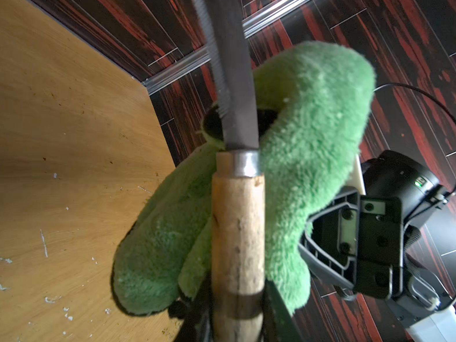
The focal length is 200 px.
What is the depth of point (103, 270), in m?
0.277
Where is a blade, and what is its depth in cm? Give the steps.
Position in the image: (232, 90)
Opposite edges: (213, 76), (250, 67)
Span in pixels = √((250 - 213)² + (76 - 67)²) = 38 px
Real span ≈ 1.2 cm
Distance from the camera = focal length · real span / span in pixels = 200 · 1.2 / 38 = 6.3 cm
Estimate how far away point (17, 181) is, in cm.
22.4
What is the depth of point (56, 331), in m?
0.205
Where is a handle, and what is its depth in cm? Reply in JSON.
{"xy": [232, 279], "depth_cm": 6.6}
